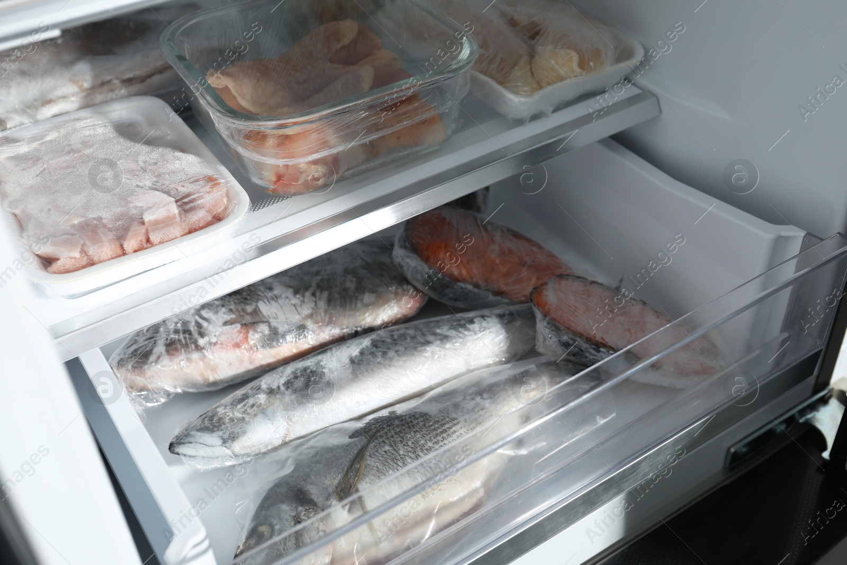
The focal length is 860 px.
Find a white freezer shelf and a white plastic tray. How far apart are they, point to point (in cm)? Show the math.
White freezer shelf: pixel (332, 214), depth: about 59.9 cm
White plastic tray: pixel (559, 88), depth: about 66.9 cm
Offset in the image plane: about 19.8 cm
Depth offset = 66.9 - 59.9 = 7.0 cm
Distance = sqrt(offset in the image plane^2 + depth offset^2) = sqrt(19.8^2 + 7.0^2) = 21.0 cm
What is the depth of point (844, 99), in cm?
59.6
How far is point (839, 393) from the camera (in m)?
0.702
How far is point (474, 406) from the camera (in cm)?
65.6
